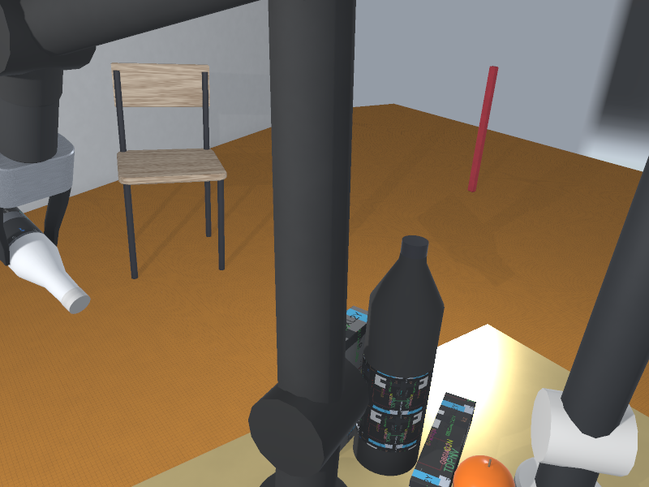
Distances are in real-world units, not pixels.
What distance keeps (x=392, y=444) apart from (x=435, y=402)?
17.8 centimetres

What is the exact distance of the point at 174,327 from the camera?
6.957ft

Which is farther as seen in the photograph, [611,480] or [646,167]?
[611,480]

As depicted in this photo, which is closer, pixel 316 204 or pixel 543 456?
pixel 316 204

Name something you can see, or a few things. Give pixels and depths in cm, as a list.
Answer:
- bottle [40, 260]: 72.0 cm

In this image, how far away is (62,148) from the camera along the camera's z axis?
2.204 feet

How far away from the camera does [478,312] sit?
93.29 inches

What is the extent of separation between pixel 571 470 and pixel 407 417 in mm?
188

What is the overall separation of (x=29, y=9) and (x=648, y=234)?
584 mm

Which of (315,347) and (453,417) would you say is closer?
(315,347)

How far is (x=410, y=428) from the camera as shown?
0.691 m

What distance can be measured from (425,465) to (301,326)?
308 millimetres

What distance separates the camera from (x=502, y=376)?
3.028ft

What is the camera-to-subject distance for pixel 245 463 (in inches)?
28.40

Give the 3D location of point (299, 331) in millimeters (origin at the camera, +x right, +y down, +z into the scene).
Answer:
(-22, 79, 502)

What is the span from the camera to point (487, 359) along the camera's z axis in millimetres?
962

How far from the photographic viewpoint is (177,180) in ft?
7.597

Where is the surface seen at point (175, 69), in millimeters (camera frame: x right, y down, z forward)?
(-667, -780, 2511)
